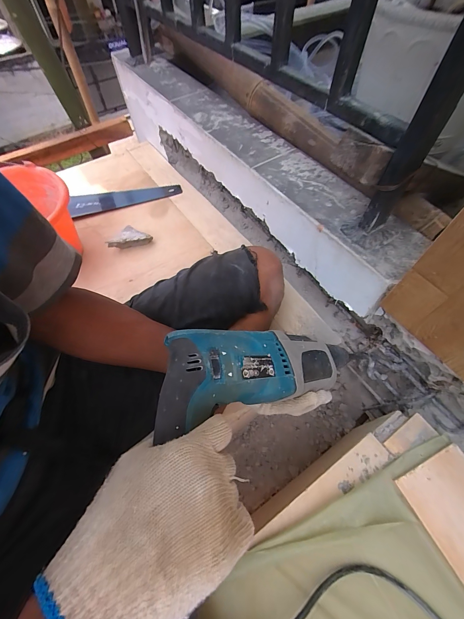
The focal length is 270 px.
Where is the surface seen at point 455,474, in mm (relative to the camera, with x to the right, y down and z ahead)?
(327, 241, 391)

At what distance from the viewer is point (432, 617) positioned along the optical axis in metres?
0.322

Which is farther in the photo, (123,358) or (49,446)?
(123,358)

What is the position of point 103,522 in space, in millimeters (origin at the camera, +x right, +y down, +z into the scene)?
(-83, 138, 173)

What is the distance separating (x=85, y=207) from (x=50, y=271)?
1.737ft

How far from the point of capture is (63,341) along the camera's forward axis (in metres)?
0.334

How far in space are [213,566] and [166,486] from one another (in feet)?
0.185

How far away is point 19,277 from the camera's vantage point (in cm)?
25.8

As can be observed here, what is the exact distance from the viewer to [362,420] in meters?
0.635

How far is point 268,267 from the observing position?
1.483 ft

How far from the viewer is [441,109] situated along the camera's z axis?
0.835ft

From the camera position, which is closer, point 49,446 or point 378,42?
point 49,446

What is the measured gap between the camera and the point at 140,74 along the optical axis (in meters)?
0.702

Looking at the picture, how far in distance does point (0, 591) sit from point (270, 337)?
1.224 ft

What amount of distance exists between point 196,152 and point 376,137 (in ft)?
1.452

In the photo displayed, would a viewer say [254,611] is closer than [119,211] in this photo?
Yes

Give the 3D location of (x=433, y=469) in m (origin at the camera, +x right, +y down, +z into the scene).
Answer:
(0.297, 0.237, 0.394)

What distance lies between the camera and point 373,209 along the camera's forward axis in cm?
35.9

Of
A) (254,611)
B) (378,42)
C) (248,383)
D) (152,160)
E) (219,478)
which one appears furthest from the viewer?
(152,160)

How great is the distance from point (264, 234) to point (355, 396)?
456mm

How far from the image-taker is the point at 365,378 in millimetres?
604

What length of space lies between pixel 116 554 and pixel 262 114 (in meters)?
0.697

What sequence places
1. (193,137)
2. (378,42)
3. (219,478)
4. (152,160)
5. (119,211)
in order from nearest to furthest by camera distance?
1. (219,478)
2. (378,42)
3. (193,137)
4. (119,211)
5. (152,160)
